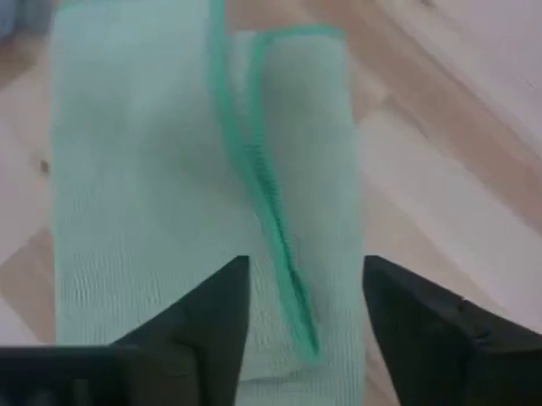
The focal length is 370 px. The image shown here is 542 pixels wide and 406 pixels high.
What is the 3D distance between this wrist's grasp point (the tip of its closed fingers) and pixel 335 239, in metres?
0.09

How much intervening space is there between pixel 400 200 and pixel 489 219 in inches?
2.00

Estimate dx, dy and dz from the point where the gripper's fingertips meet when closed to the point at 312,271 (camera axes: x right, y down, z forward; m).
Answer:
(0.011, 0.016, 0.080)

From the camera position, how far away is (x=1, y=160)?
191 mm

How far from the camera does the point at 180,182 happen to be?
192 mm

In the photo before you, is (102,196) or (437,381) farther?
(102,196)

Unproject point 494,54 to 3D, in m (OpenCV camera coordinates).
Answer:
(0.133, -0.088, 0.216)

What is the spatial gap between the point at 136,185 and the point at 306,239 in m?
0.09

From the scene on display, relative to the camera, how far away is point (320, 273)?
0.19 metres

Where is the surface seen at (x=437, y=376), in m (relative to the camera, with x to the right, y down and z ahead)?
(0.031, 0.033, 0.068)

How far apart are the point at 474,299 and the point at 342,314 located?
0.236ft

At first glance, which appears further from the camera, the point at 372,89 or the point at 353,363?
the point at 372,89

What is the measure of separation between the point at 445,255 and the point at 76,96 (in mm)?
217

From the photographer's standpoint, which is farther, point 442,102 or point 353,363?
point 442,102

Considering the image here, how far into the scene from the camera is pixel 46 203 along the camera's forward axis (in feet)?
0.62

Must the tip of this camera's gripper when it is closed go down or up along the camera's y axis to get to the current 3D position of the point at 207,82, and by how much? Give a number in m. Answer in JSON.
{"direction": "up", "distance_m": 0.084}

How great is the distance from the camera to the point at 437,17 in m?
0.22

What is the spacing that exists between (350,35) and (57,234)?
195 millimetres

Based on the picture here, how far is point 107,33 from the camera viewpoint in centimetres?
20.2

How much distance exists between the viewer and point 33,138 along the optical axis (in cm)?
19.4

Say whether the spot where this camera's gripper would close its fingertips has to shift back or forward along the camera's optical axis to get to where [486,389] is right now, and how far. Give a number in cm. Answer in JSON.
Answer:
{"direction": "back", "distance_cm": 5.4}

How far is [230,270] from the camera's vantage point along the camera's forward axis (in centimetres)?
9.1

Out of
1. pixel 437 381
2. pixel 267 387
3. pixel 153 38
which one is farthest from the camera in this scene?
pixel 153 38

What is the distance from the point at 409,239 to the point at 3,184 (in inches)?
8.49

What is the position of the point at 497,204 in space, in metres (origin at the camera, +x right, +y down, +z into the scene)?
(0.126, 0.001, 0.201)

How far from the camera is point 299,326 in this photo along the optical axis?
18.3cm

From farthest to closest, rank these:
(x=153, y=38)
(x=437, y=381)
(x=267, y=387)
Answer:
(x=153, y=38) → (x=267, y=387) → (x=437, y=381)
